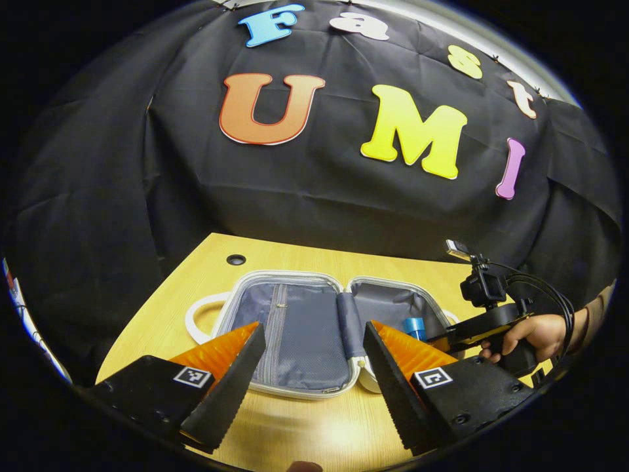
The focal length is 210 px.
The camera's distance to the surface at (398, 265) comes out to 62.2 centimeters.
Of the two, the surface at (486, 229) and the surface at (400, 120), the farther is the surface at (486, 229).
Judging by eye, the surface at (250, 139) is 51.0 centimeters from the camera.
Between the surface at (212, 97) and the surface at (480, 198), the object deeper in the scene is the surface at (480, 198).
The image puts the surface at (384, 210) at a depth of 59.6 centimeters.
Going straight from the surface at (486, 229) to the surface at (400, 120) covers 57.0 centimeters.
